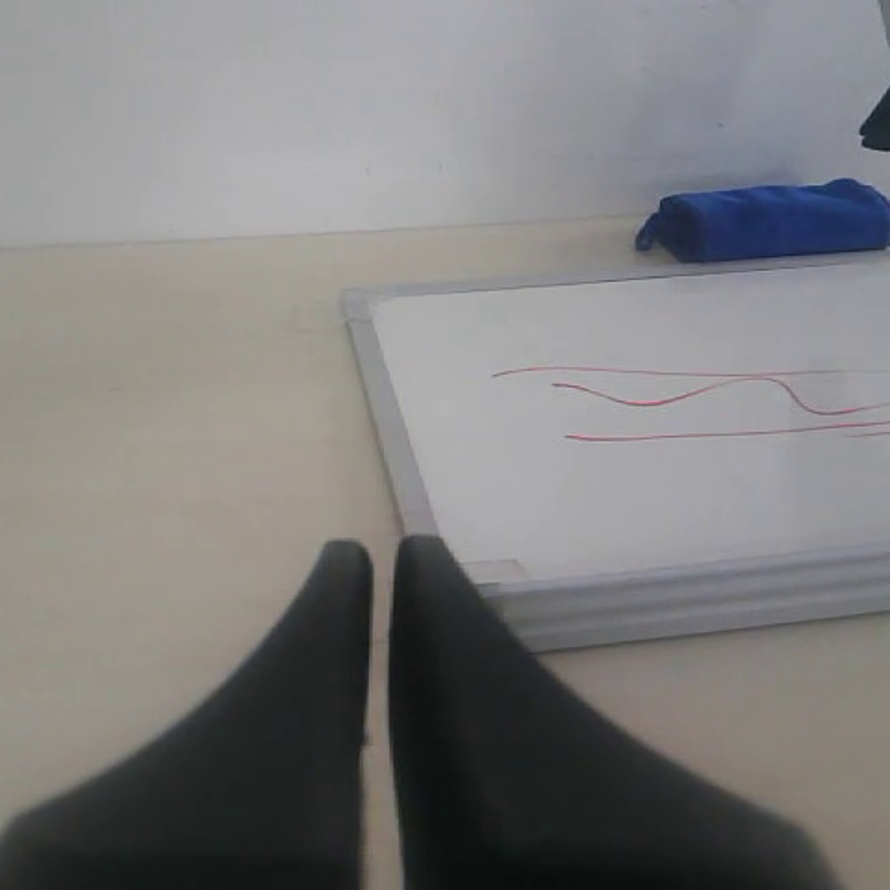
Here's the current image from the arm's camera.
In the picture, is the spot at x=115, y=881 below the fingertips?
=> Yes.
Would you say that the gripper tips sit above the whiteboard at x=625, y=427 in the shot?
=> No.
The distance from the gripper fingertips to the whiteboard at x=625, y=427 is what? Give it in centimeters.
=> Approximately 35.8 cm.
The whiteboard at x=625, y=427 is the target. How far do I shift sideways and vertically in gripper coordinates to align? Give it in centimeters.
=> 11.8 cm to the right / 10.0 cm down.
